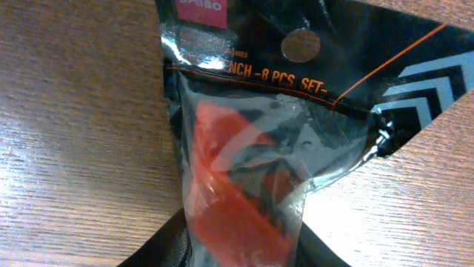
Question: The packet - up or down from the gripper axis in the wrist image?
Answer: Up

Question: Which direction, left or right, aligns the end effector with the packet?
Answer: Right

